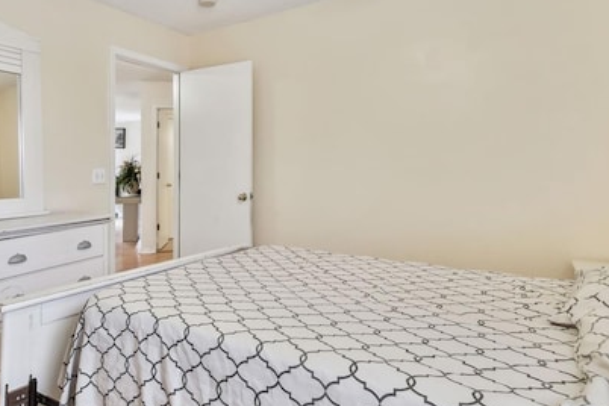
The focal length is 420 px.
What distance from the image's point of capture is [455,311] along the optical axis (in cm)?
166

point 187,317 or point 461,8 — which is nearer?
point 187,317

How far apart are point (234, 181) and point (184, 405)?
2.45 meters

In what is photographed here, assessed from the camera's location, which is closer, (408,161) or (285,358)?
(285,358)

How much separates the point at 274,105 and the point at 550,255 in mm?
2140

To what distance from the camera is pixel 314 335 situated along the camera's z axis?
4.29 ft

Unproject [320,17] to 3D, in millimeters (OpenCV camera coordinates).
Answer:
(99, -1439, 3280)

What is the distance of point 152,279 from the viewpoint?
1768 mm

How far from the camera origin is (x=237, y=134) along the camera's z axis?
3.53 metres

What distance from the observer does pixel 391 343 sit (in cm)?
130

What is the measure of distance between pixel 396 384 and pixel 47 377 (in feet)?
4.25

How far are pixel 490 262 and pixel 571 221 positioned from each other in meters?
0.48

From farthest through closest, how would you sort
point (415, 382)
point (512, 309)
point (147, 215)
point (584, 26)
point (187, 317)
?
point (147, 215)
point (584, 26)
point (512, 309)
point (187, 317)
point (415, 382)

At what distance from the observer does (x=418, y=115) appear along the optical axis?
301 cm

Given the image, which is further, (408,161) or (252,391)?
(408,161)

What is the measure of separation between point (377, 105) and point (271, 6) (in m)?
1.16

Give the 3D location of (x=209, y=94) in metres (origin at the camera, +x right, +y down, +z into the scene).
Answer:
(-0.86, -0.97, 3.64)

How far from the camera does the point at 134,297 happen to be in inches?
58.9

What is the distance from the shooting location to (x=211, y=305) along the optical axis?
1.51 meters

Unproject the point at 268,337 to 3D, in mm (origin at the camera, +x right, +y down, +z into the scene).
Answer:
(-116, 398, 1265)

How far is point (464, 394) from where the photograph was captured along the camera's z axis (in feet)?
3.39

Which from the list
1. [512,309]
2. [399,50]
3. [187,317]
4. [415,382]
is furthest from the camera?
[399,50]

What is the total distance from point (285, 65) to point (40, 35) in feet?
6.02
